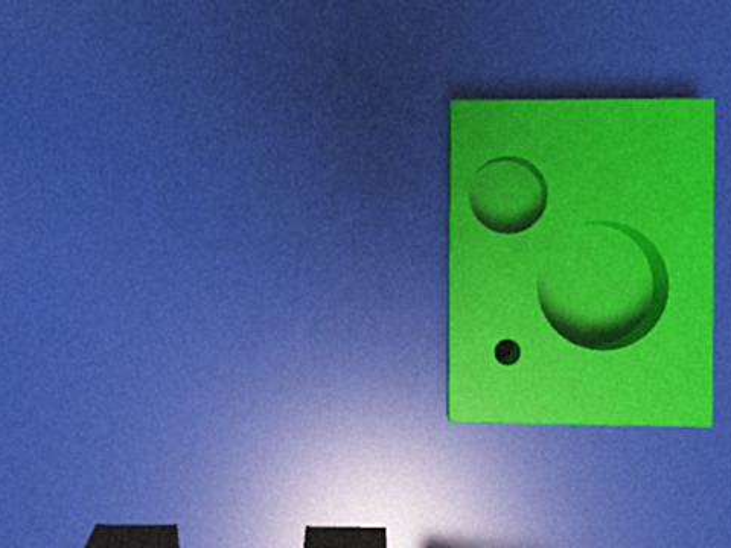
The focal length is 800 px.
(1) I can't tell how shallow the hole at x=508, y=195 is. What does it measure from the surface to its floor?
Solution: 0.5 in.
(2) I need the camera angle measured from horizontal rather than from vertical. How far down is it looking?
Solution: 87 deg.
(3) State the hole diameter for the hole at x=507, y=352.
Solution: 0.4 in.
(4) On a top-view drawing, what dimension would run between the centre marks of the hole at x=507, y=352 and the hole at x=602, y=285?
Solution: 1.6 in.
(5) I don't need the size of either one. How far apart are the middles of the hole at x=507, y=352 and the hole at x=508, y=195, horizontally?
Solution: 2.2 in.
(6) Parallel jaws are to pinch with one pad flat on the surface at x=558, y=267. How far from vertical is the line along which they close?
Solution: 0 deg.
